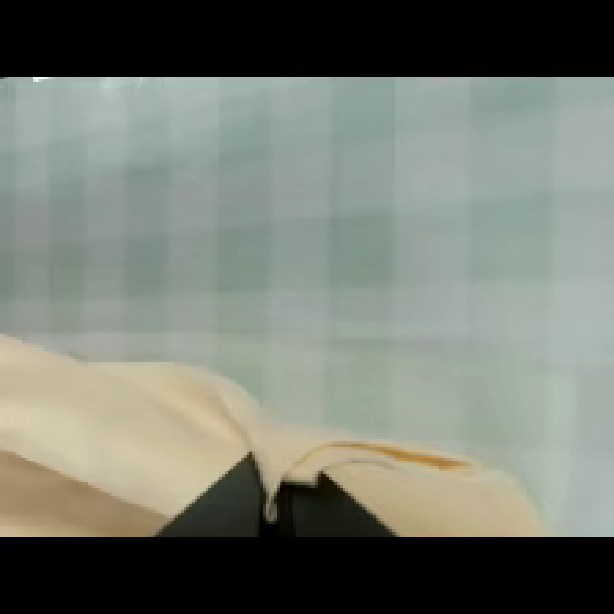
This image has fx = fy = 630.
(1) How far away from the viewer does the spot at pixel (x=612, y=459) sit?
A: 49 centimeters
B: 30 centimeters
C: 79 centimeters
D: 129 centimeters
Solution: B
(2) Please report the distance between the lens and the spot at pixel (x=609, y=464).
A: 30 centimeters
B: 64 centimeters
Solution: A
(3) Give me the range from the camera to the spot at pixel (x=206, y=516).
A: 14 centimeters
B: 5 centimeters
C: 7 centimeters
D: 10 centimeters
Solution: A
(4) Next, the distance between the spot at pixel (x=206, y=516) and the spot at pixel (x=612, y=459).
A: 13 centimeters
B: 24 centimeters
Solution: B
